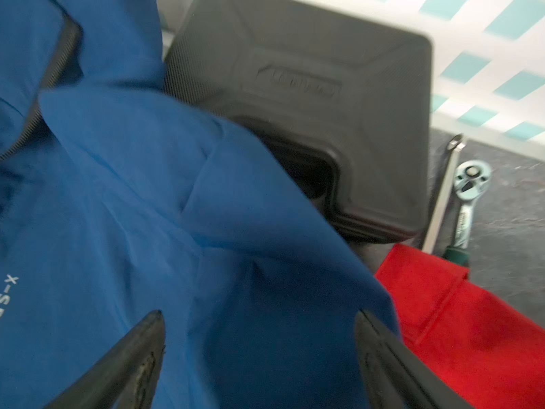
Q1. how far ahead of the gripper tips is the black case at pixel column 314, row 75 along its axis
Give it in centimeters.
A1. 16.0 cm

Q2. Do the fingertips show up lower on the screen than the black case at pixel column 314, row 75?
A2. yes

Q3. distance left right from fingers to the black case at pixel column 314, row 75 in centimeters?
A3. right 4.5 cm

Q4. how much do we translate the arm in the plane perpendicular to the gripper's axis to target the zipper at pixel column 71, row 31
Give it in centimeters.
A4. left 12.2 cm; up 11.1 cm

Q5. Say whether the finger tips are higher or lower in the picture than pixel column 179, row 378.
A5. higher

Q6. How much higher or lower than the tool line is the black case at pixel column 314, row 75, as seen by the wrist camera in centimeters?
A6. up 8.8 cm

